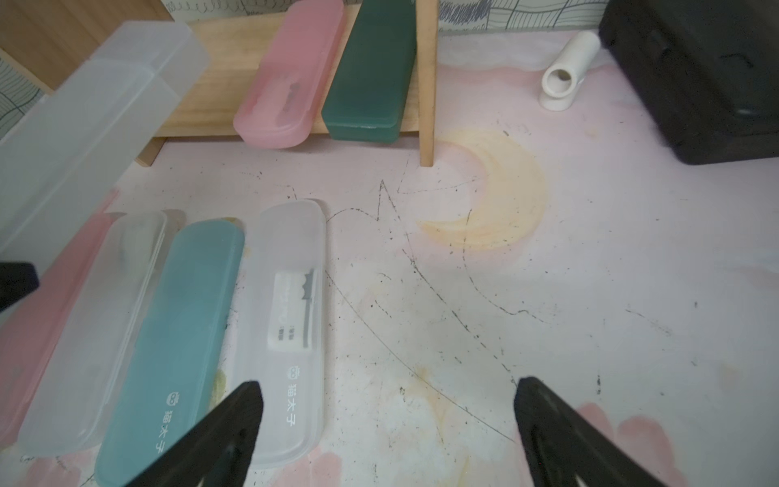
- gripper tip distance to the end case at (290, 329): 170 mm.
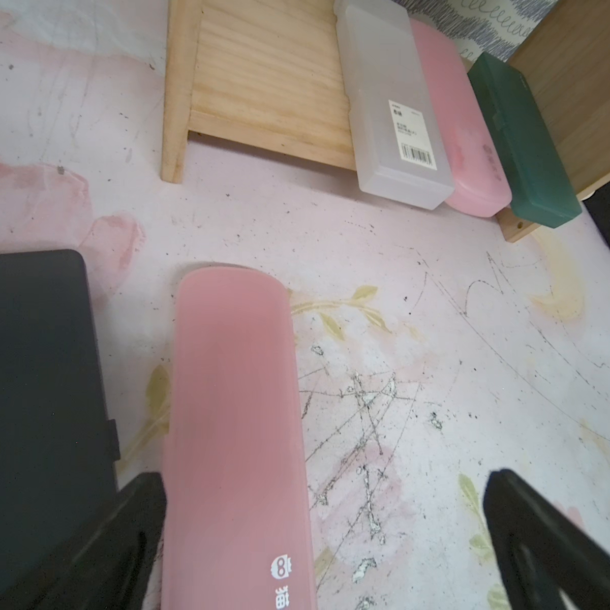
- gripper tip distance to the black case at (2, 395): 153 mm.
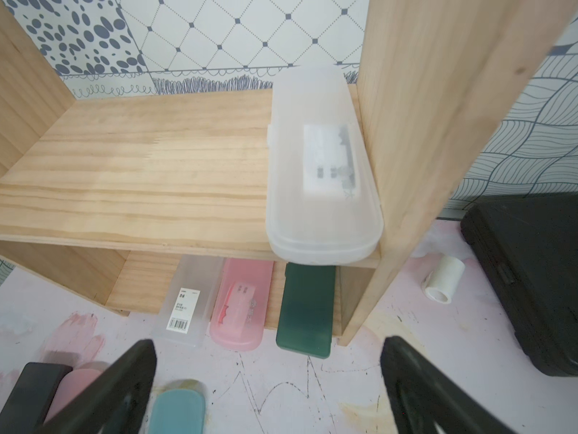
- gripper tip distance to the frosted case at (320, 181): 111 mm.
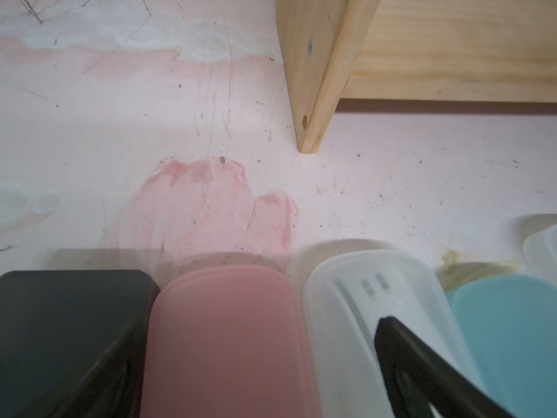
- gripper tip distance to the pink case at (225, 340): 28 mm.
